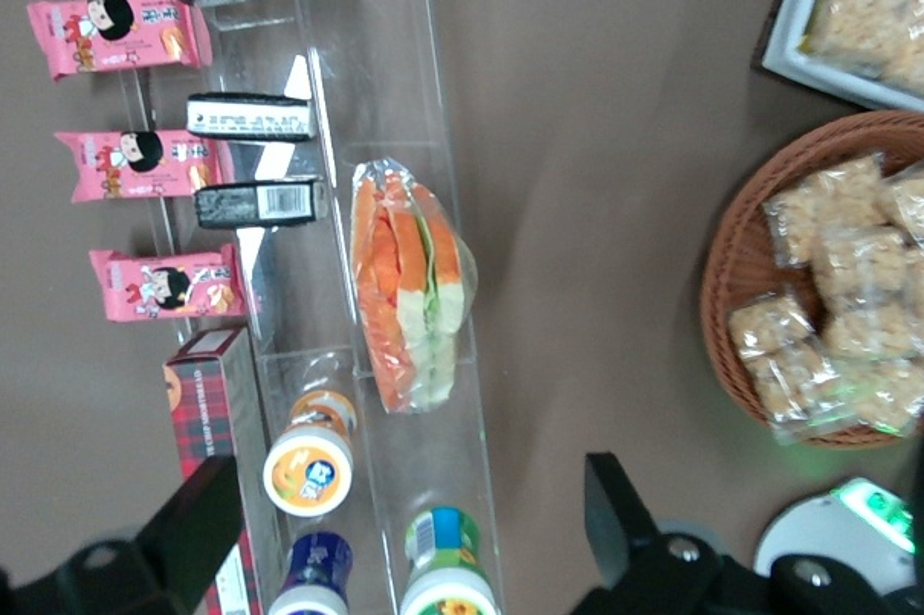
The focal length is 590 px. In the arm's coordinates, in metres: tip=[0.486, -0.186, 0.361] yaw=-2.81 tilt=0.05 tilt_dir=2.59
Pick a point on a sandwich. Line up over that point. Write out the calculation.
Sandwich: at (405, 287)
Where the gripper would land: (426, 322)
Gap right in the picture ~ -0.009 m
Gap up in the picture ~ 0.021 m
Picture right, in the arm's axes = (cos(yaw), sin(yaw)) = (cos(-2.81), sin(-2.81)) = (-0.946, -0.326)
Picture up, in the arm's axes = (-sin(yaw), cos(yaw)) = (0.326, -0.946)
Move = gap right * picture right + gap up * picture up = -0.009 * (-0.946, -0.326) + 0.021 * (0.326, -0.946) = (0.015, -0.017) m
Target = tip + move = (0.486, -0.186) + (0.015, -0.017) = (0.501, -0.203) m
Length of the move = sqrt(0.015**2 + (-0.017)**2) = 0.023 m
Lined up before moving (within 0.02 m)? 0.023 >= 0.02, so no
